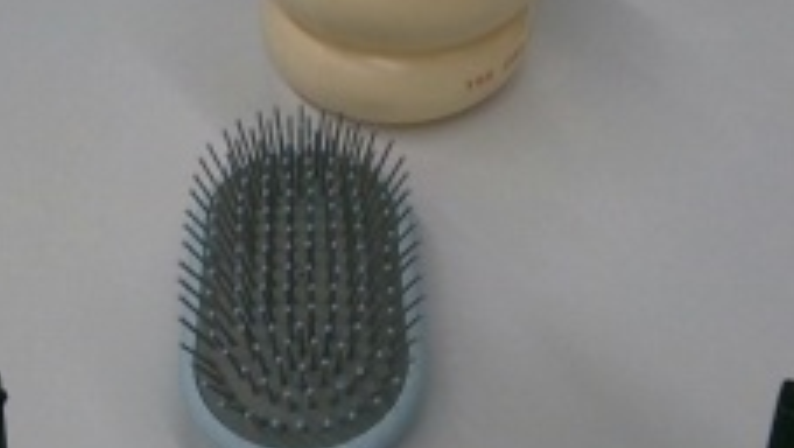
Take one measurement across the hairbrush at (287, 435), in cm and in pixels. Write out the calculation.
Actual size: about 5.1 cm
Edge pixels: (211, 435), (400, 435)
Apparent size = 400 - 211 = 189 px
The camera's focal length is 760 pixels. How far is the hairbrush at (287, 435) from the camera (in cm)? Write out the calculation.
Depth = focal length * actual size / apparent size = 760 * 5.1 / 189 = 20.5 cm
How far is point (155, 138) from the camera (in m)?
0.286
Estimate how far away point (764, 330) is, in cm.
23.5
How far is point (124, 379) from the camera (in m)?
0.236
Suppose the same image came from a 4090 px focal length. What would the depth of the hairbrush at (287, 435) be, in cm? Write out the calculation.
Depth = focal length * actual size / apparent size = 4090 * 5.1 / 189 = 110.4 cm
